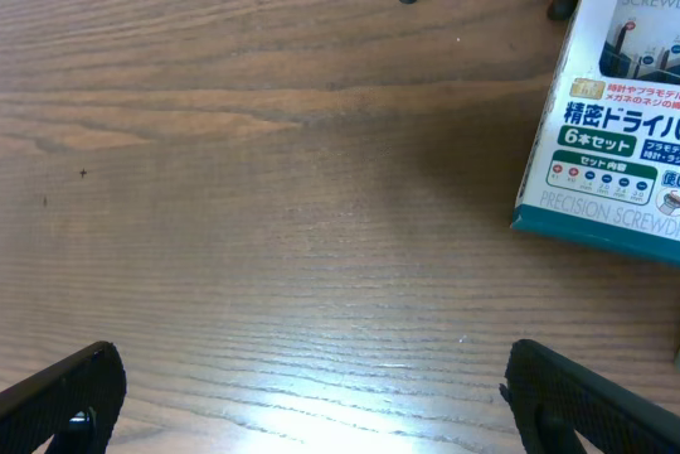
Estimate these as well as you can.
**Question:** Report the horizontal and vertical correction that brings the gripper in line with the box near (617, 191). In inches, please. No need to be exact.
**Answer:** 5 right / 1 up

**Question:** Forward gap along the gripper's pointing direction between gripper tips and the box? In inches, please. No need to be exact.
**Answer:** 4

